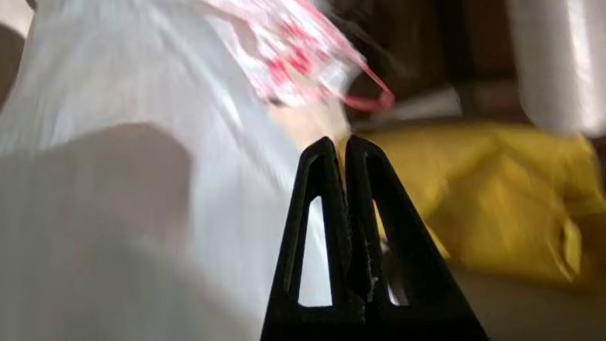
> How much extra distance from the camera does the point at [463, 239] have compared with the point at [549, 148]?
around 4.7 in
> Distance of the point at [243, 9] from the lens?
around 21.5 in
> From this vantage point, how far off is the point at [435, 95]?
around 28.9 in
